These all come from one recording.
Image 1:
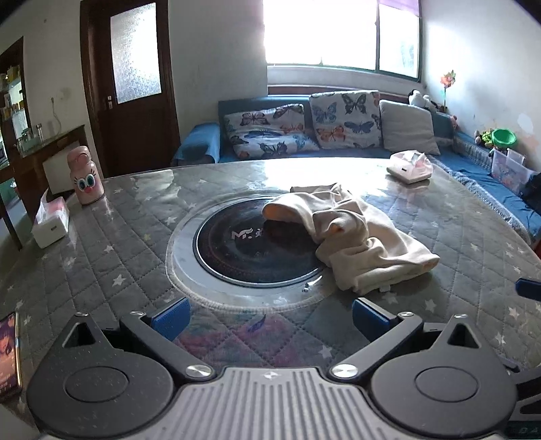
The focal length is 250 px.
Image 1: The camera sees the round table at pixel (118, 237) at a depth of 15.6 in.
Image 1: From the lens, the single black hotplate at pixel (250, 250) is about 14.3 in away.
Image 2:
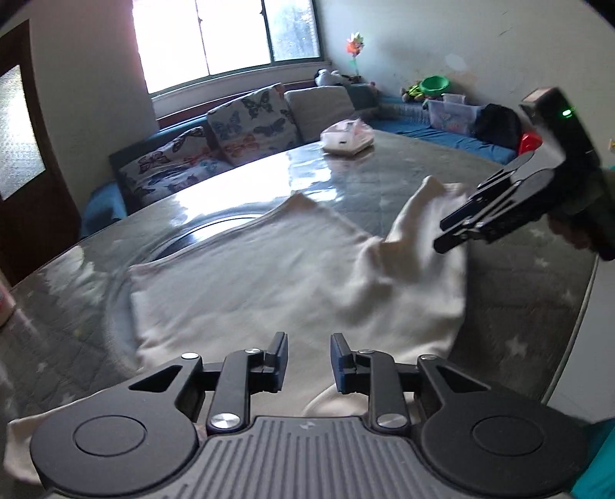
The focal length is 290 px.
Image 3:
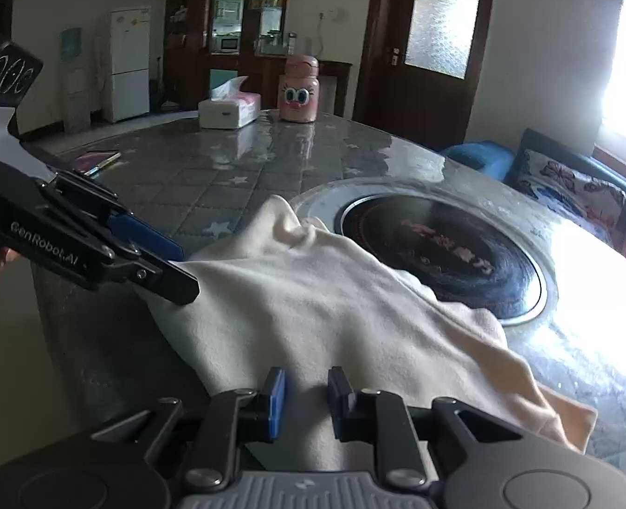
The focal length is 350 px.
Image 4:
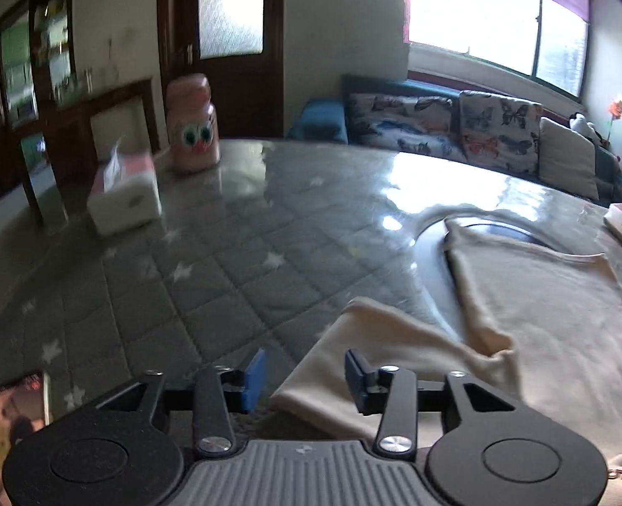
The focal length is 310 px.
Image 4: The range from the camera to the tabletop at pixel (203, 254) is 11.6 in.
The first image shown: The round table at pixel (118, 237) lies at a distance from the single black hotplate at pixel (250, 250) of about 9.9 in.
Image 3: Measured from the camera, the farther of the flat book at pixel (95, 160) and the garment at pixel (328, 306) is the flat book.
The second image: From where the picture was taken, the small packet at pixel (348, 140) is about 22.6 in away.
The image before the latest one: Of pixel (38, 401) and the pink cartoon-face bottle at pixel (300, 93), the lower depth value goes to pixel (38, 401).
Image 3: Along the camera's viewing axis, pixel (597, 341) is 9.5 in out.
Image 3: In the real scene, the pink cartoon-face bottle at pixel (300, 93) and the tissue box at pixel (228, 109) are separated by 6.6 in, point to point.
